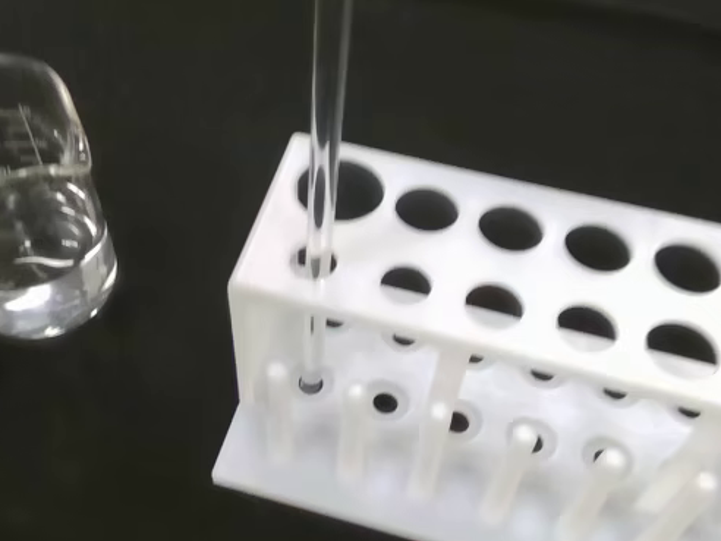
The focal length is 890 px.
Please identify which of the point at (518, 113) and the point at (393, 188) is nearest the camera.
the point at (393, 188)
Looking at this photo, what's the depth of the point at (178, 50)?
roughly 471 millimeters
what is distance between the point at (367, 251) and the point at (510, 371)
roughly 103 millimeters
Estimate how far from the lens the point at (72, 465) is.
roughly 331 millimeters
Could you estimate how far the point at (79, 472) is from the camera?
roughly 330 millimeters
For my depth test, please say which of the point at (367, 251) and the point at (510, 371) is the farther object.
the point at (510, 371)
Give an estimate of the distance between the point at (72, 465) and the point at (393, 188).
roughly 158 millimeters
